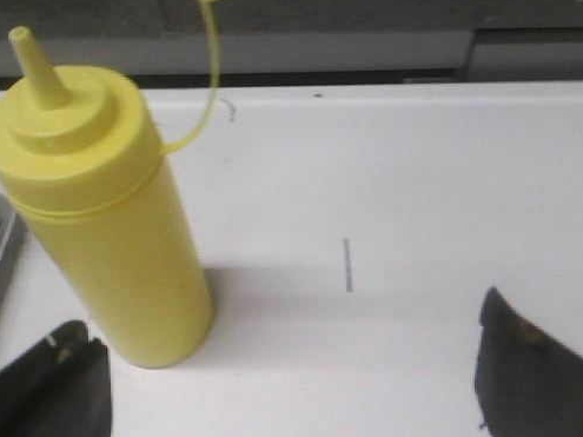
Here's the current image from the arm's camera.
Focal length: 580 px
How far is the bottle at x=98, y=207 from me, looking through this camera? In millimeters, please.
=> 208 mm
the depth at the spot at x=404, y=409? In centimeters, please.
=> 30.9 cm
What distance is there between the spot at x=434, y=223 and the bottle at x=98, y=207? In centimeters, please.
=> 23.5 cm
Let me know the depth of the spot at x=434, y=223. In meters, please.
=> 0.379 m
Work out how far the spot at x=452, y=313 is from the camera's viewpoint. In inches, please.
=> 13.4 in
